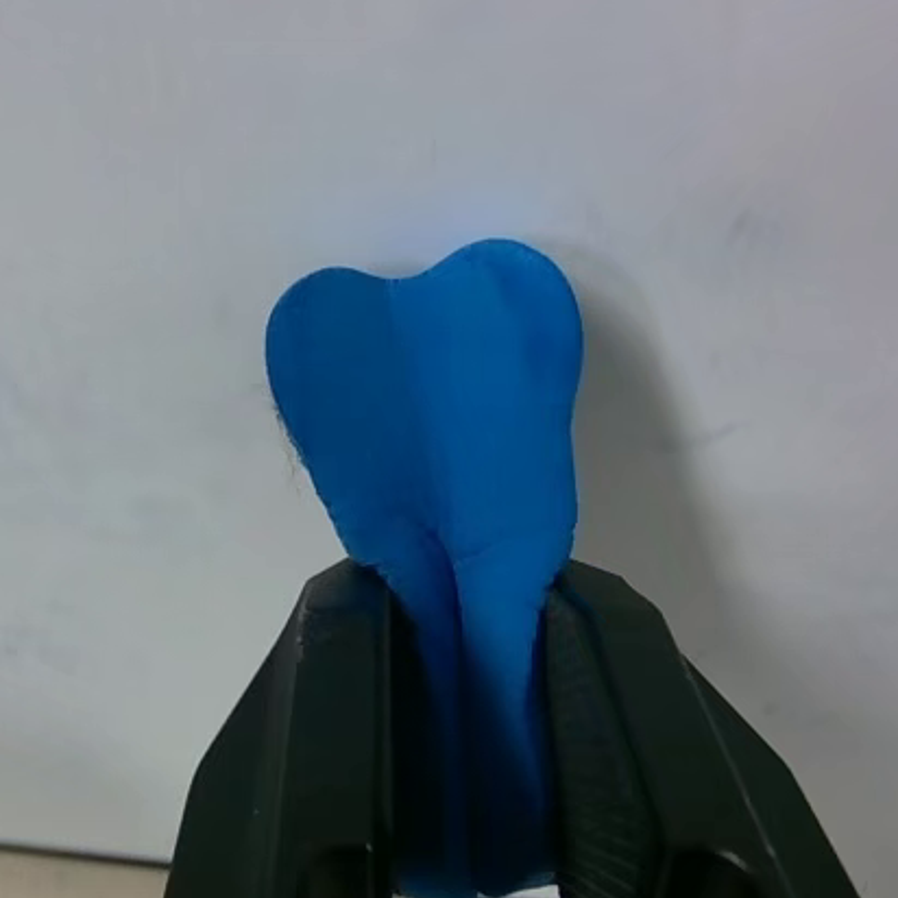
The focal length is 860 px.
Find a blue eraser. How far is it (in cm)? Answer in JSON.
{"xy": [421, 389], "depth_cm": 9.1}
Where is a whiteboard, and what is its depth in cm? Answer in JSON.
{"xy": [1, 530], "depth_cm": 13.5}
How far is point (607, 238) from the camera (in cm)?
9.0
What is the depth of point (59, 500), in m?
0.13
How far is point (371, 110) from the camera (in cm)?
8.8
